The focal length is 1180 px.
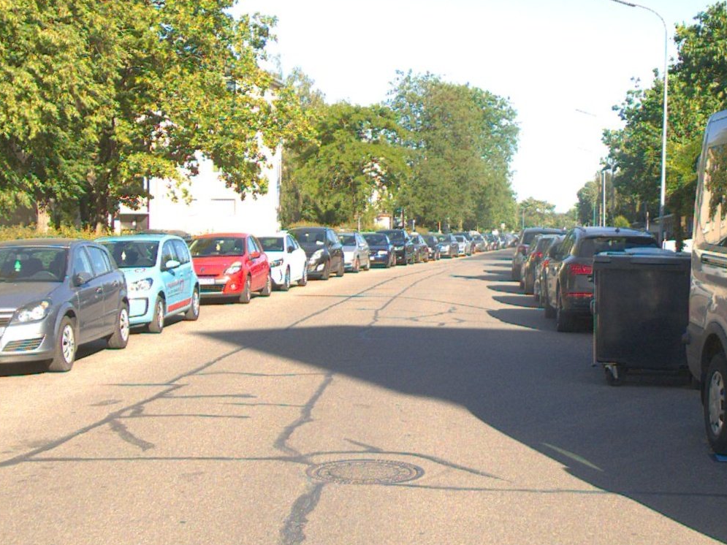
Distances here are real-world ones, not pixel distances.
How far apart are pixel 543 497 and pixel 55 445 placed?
3752mm

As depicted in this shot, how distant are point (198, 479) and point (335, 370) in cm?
577

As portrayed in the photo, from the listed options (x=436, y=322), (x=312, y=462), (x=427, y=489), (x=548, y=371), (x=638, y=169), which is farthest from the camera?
(x=638, y=169)

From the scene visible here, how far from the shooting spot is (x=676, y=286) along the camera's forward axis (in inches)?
472

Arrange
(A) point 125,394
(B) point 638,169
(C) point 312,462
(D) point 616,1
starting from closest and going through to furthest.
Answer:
(C) point 312,462 < (A) point 125,394 < (D) point 616,1 < (B) point 638,169

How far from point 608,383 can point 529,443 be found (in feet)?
12.5

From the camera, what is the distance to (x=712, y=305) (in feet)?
28.3

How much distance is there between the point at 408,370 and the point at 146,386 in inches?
116

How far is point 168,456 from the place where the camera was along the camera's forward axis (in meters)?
8.35

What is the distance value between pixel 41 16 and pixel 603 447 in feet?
91.6

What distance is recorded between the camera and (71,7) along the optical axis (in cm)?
3741

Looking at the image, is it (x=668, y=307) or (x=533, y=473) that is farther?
(x=668, y=307)

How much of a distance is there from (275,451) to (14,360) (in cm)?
540

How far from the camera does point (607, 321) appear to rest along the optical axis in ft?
39.9

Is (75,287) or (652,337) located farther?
(75,287)

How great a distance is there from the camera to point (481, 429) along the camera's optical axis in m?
9.30

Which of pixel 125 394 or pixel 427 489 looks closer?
pixel 427 489

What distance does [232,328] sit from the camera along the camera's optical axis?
19580 millimetres

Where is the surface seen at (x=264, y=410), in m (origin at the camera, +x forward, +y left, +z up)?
(10.32, 0.85, -1.14)

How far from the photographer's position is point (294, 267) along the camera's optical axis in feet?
103

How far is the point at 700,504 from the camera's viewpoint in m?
6.89

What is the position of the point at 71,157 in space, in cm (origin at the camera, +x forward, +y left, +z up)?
(3826, 946, 355)

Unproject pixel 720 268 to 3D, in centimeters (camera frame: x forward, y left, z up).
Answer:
(869, -264, 3)
